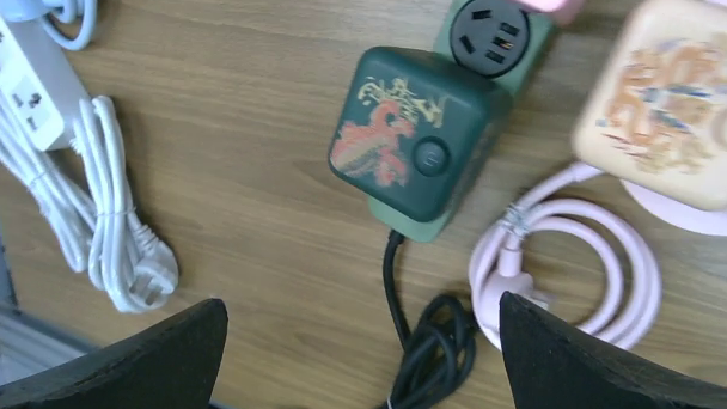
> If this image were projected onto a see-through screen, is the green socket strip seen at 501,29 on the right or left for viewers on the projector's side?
right
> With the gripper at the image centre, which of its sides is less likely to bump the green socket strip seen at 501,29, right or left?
left
